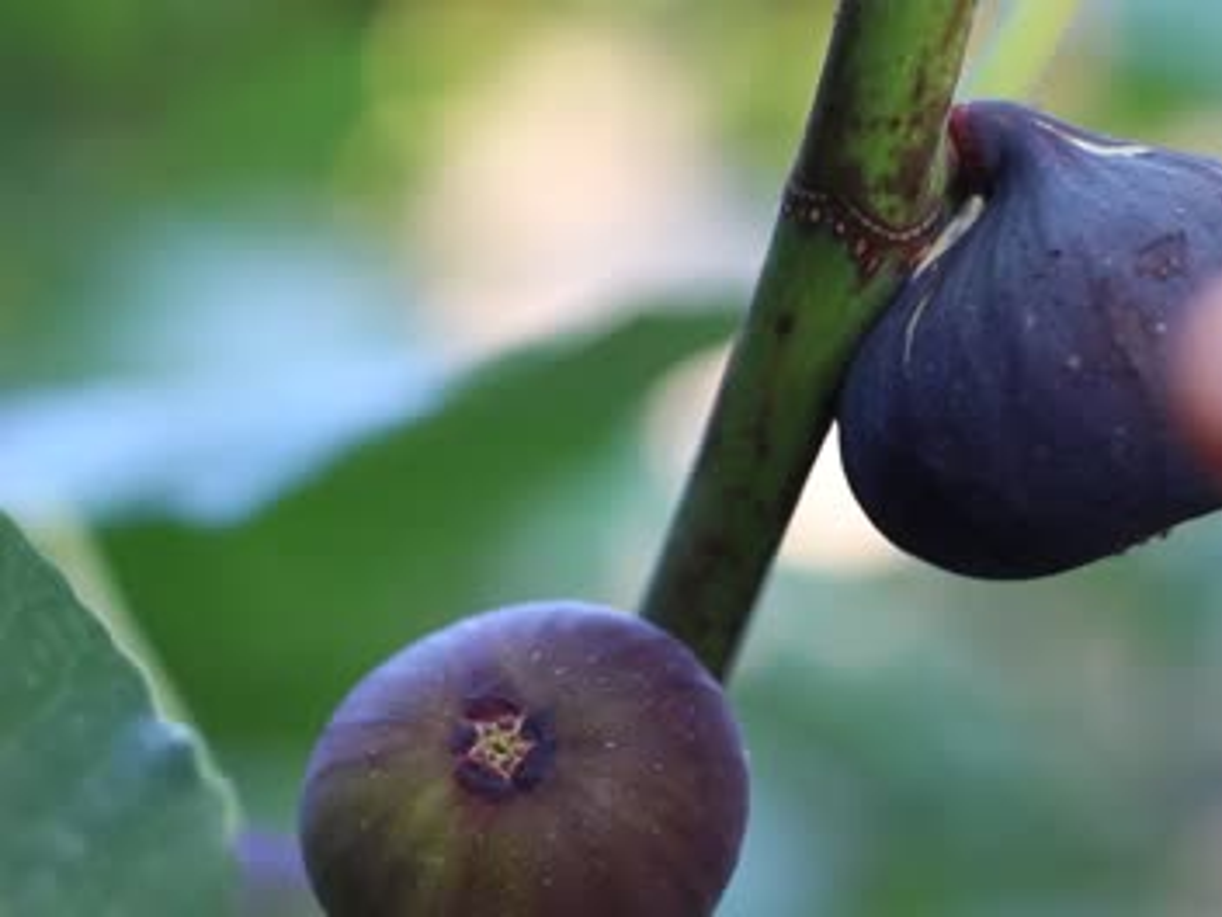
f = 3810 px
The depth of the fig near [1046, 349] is 13.4 inches.
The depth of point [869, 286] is 13.9 inches.
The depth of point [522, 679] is 13.9 inches.
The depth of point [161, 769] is 14.4 inches.
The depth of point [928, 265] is 13.9 inches.
